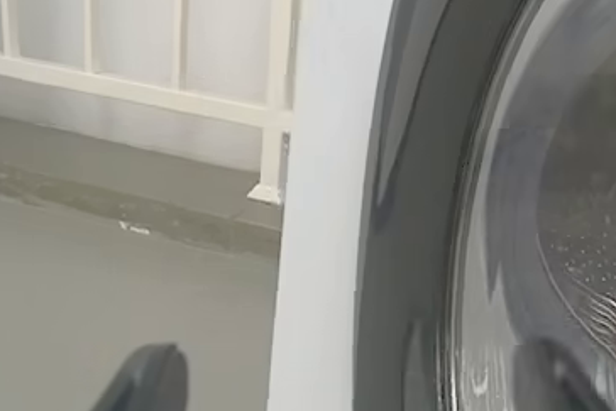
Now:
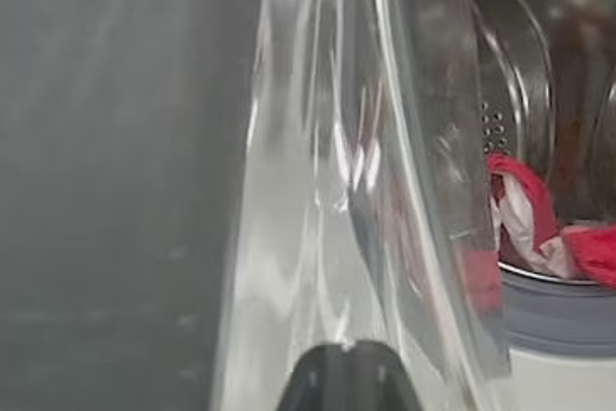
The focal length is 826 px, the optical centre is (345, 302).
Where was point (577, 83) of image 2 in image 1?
out of view
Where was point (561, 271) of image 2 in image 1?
out of view
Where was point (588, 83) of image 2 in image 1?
out of view
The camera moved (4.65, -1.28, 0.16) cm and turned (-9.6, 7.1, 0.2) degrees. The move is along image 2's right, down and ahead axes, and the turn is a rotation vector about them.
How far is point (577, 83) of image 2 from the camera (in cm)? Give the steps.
In image 1: out of view, so can't triangulate
Depth by eye ≈ 82.8 cm
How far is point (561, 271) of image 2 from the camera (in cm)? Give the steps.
In image 1: out of view, so can't triangulate
Depth by eye ≈ 62.2 cm
